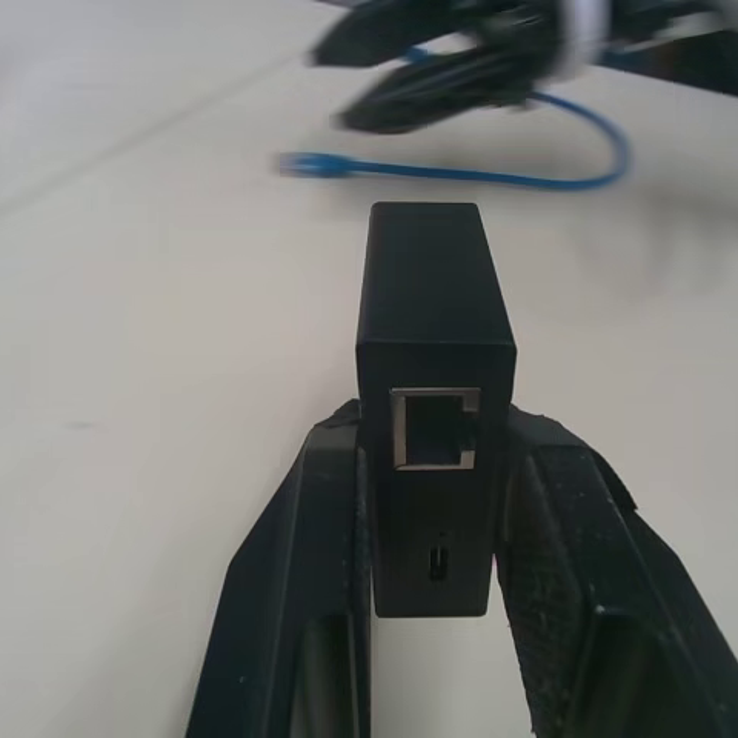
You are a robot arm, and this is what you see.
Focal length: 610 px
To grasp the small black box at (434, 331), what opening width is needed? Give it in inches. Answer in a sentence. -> The physical width of the small black box at (434, 331) comes out to 0.7 in.
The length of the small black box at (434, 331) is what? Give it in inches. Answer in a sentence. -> The estimate for the length of the small black box at (434, 331) is 2.7 in.
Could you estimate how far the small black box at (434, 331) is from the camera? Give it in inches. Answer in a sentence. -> The picture puts the small black box at (434, 331) at a depth of 3.0 in.
